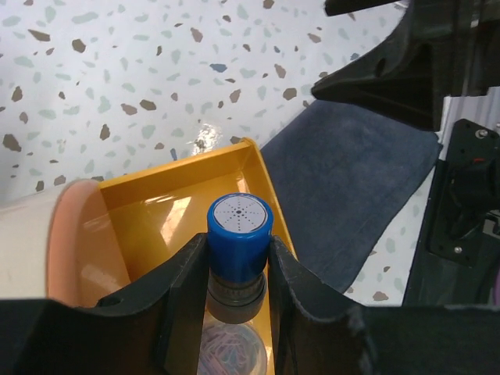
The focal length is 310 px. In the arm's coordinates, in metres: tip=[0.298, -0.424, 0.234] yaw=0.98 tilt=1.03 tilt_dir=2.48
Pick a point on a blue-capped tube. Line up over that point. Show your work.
Blue-capped tube: pixel (238, 228)
Spot straight below the gripper: (238, 240)
Offset right in the image ~ -0.002 m
Offset up in the image ~ 0.003 m
Image right, in the arm's axes = (cos(yaw), sin(yaw)) = (cos(0.98), sin(0.98)) = (0.557, 0.830)
Image up, in the arm's axes = (-sin(yaw), cos(yaw)) = (-0.830, 0.557)
Move = offset right * image right + offset up * image up = -0.002 * (0.557, 0.830) + 0.003 * (-0.830, 0.557) = (-0.004, 0.000) m
Goal = tip + move = (0.298, -0.424) + (-0.004, 0.000) = (0.294, -0.424) m
Distance to move = sqrt((-0.004)**2 + 0.000**2) = 0.004 m
Lined up before the move (within 0.02 m)? 0.004 < 0.02, so yes
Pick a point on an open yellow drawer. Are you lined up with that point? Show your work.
Open yellow drawer: pixel (149, 211)
Spot straight below the gripper: (238, 240)
Offset right in the image ~ -0.066 m
Offset up in the image ~ 0.025 m
Image right, in the arm's axes = (cos(yaw), sin(yaw)) = (cos(0.98), sin(0.98)) = (0.557, 0.830)
Image up, in the arm's axes = (-sin(yaw), cos(yaw)) = (-0.830, 0.557)
Move = offset right * image right + offset up * image up = -0.066 * (0.557, 0.830) + 0.025 * (-0.830, 0.557) = (-0.058, -0.041) m
Goal = tip + move = (0.298, -0.424) + (-0.058, -0.041) = (0.240, -0.465) m
Distance to move = sqrt((-0.058)**2 + (-0.041)**2) = 0.071 m
Lined up (within 0.02 m)? 0.071 >= 0.02, so no
